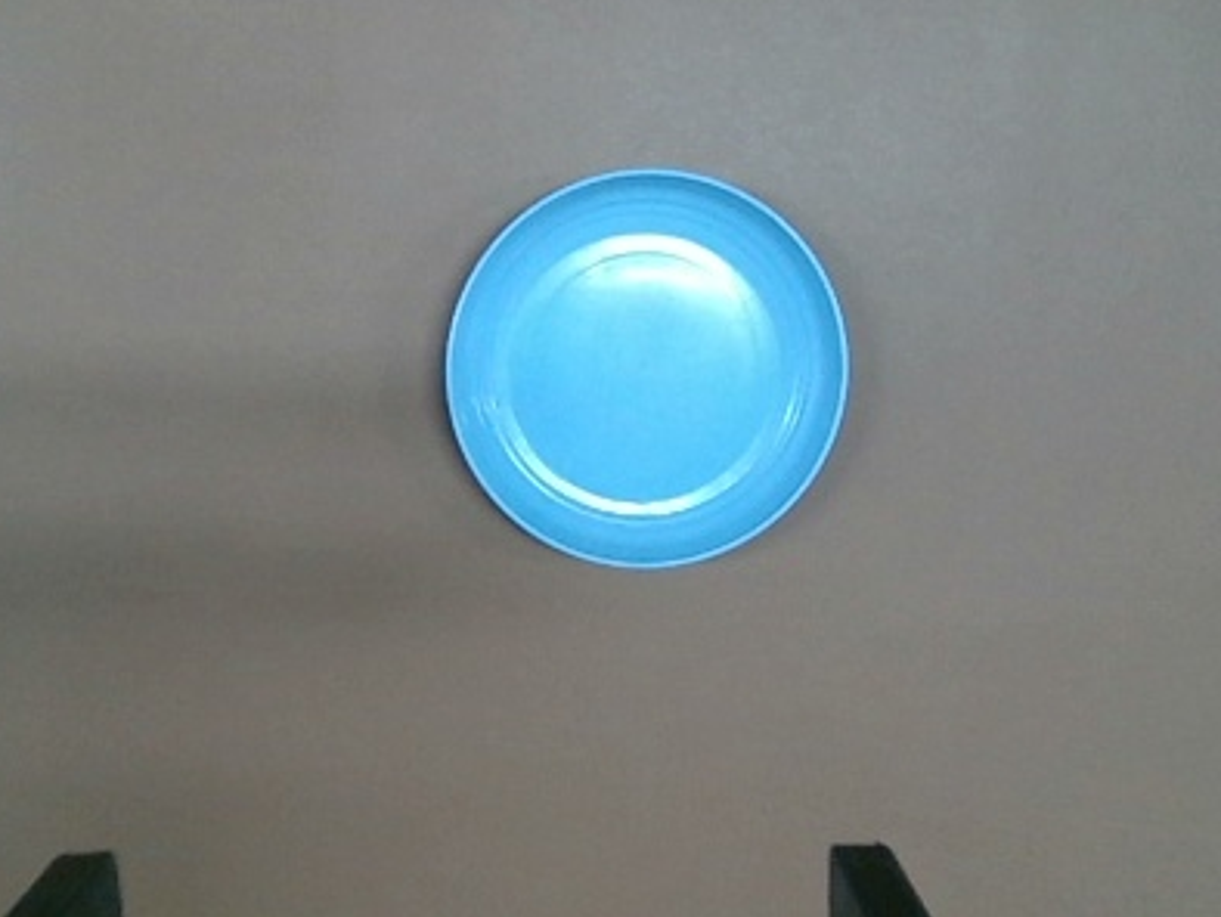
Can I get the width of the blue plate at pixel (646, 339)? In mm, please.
About 197mm across.

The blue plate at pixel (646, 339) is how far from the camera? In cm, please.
The camera is 60.4cm from the blue plate at pixel (646, 339).

